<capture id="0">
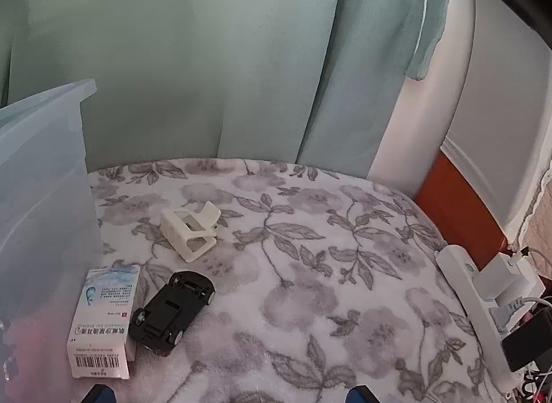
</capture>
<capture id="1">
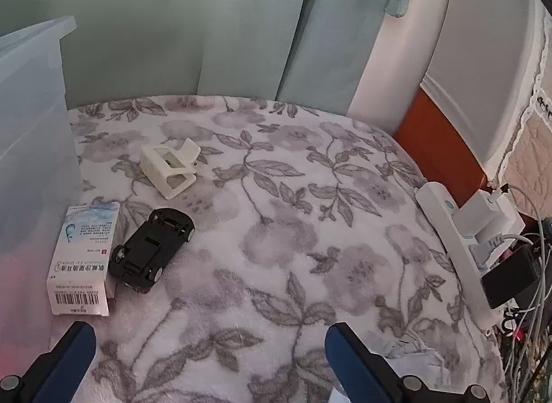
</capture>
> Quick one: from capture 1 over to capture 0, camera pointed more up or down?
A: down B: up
B
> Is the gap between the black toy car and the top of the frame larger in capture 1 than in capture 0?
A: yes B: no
B
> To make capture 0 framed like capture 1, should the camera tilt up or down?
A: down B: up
A
